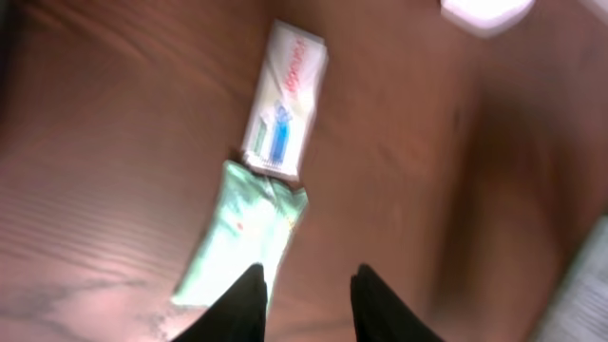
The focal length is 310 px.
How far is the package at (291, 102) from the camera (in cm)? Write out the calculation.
Physical size ~ 5.7 cm
Opposite edges: (256, 94), (315, 108)
Size in the image = sqrt((315 - 256)**2 + (108 - 94)**2) = 61 px
Distance = focal length * physical size / size in the image = 310 * 5.7 / 61 = 29.0 cm
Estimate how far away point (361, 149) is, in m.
0.337
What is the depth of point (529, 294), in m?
0.436
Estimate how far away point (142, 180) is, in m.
0.265
